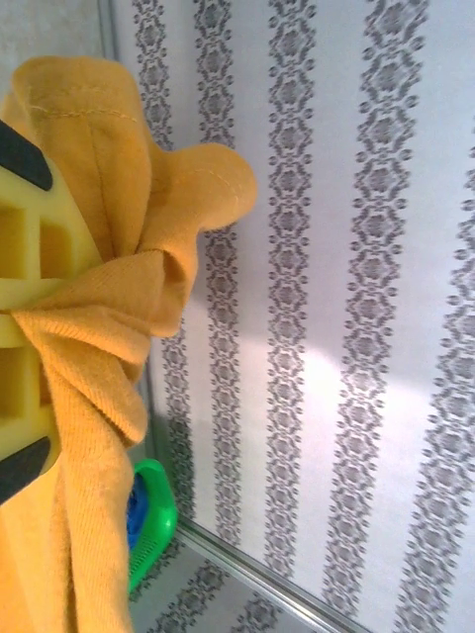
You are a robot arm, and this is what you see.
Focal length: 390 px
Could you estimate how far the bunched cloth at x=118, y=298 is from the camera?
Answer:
8.1cm
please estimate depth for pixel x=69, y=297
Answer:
7.0cm
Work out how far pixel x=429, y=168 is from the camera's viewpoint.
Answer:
47.2cm
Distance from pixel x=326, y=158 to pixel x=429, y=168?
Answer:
13.7cm
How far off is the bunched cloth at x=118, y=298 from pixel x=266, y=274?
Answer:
58.0cm
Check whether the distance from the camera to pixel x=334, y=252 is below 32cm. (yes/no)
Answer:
No
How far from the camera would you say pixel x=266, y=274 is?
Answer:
65.3cm
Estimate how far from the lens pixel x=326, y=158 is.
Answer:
54.2cm
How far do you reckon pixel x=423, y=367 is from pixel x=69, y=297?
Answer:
56.6cm
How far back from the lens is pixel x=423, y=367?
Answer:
54.6cm
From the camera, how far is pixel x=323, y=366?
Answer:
63.8cm
